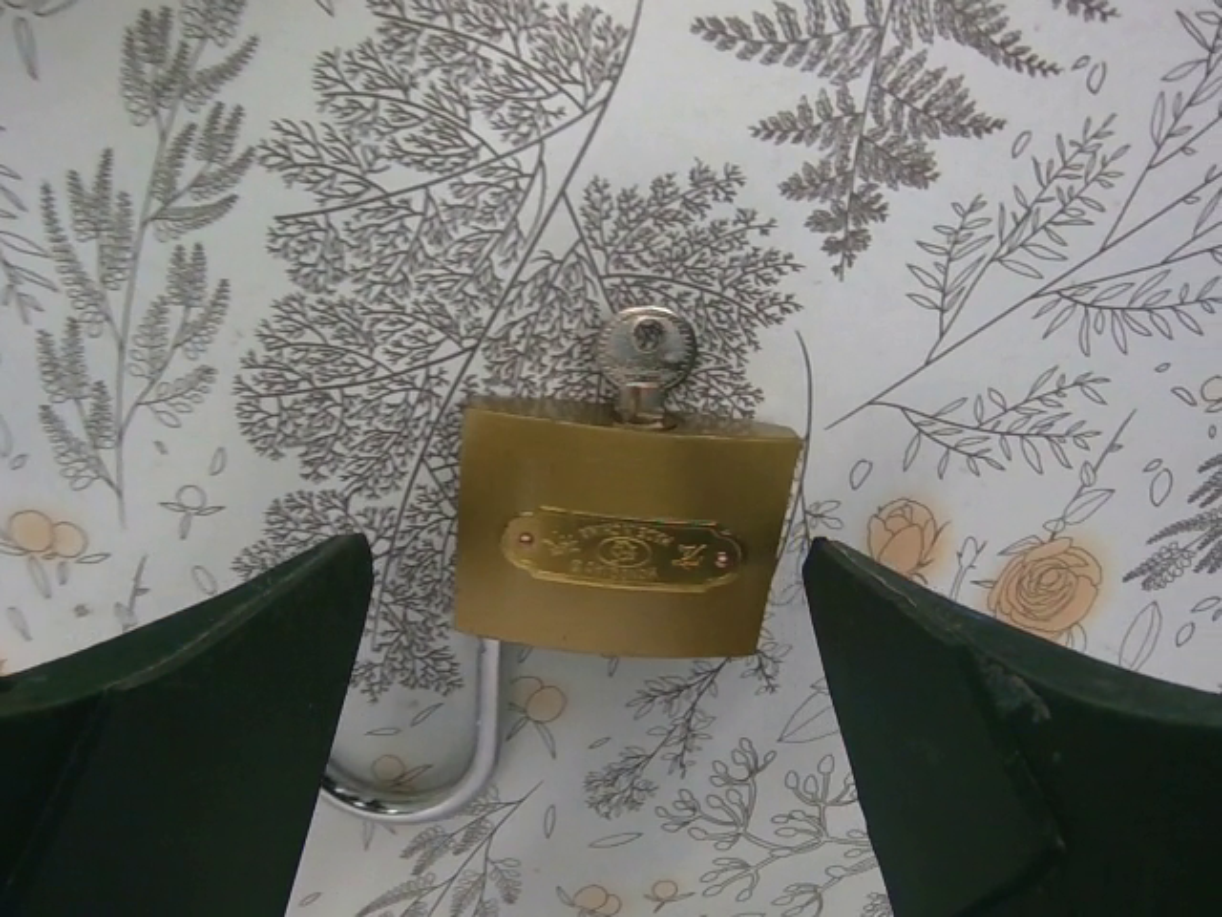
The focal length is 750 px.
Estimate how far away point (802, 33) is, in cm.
13.5
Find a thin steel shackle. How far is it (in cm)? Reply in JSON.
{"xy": [358, 801], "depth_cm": 18.7}
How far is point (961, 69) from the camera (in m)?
0.138
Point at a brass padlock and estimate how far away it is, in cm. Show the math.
Position in the image: (621, 524)
Edges: (616, 655), (641, 308)
Size in pixels = sqrt((641 - 616)**2 + (655 - 308)**2) = 348 px
Actual size ~ 7.1 cm
Depth = focal length * actual size / size in pixels = 750 * 7.1 / 348 = 15.3 cm
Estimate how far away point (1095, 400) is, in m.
0.161
